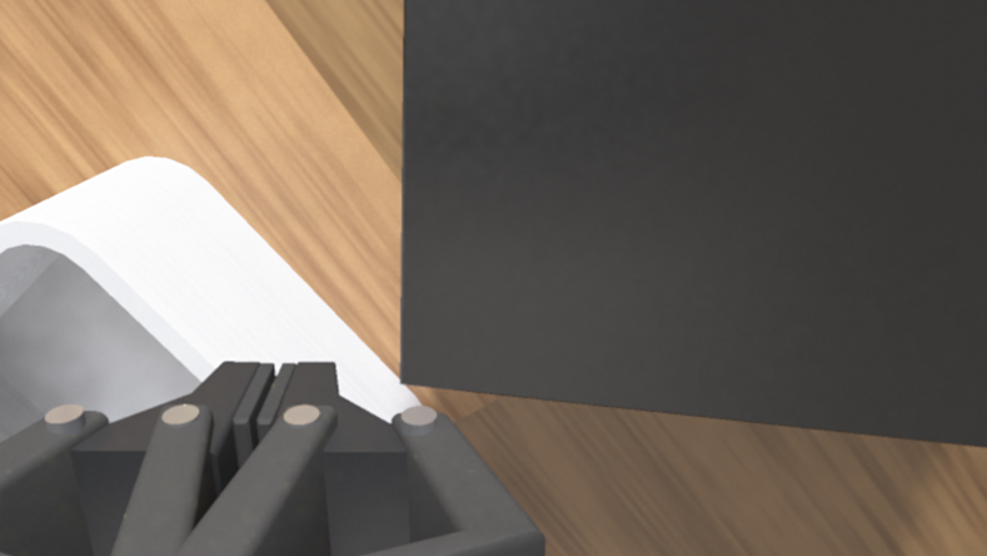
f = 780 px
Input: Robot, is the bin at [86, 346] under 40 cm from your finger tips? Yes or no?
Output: Yes.
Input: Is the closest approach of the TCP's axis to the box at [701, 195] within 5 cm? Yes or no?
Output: No.
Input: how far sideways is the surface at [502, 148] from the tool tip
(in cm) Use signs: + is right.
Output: 3.6
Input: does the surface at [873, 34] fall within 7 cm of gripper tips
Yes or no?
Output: No.
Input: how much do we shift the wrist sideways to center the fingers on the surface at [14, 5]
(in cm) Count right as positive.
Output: -9.8
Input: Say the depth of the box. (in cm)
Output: 16.4
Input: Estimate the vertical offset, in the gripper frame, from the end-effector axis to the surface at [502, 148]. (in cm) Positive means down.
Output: -2.8
